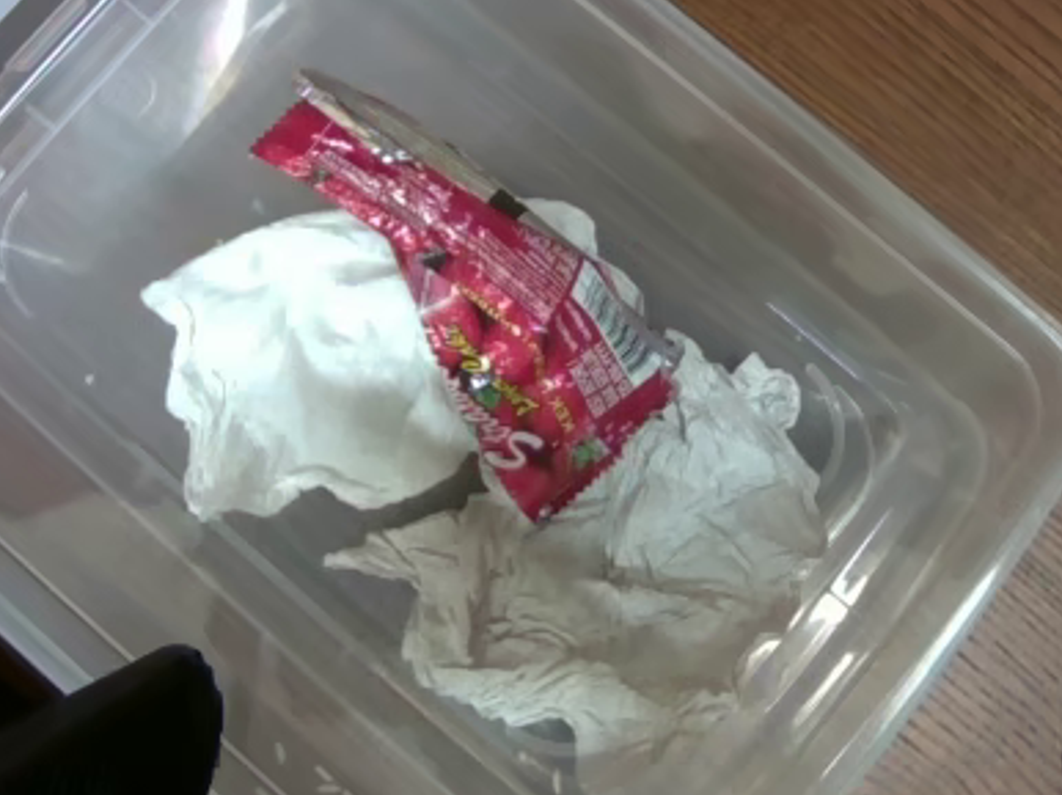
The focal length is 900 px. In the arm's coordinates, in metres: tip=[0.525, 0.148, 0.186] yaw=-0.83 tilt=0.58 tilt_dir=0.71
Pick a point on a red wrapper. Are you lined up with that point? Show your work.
Red wrapper: at (548, 353)
Spot straight below the gripper: (633, 569)
Gap right in the picture ≈ -0.023 m
Gap up in the picture ≈ 0.061 m
Picture right, in the arm's axes = (cos(yaw), sin(yaw)) = (cos(-0.83), sin(-0.83)) = (0.675, -0.738)
Picture up, in the arm's axes = (-sin(yaw), cos(yaw)) = (0.738, 0.675)
Move = gap right × picture right + gap up × picture up = -0.023 × (0.675, -0.738) + 0.061 × (0.738, 0.675) = (0.029, 0.058) m
New position = tip + move = (0.525, 0.148) + (0.029, 0.058) = (0.554, 0.206) m
Length of the move = √(0.029² + 0.058²) = 0.065 m
Lined up (within 0.02 m)? 0.065 ≥ 0.02, so no
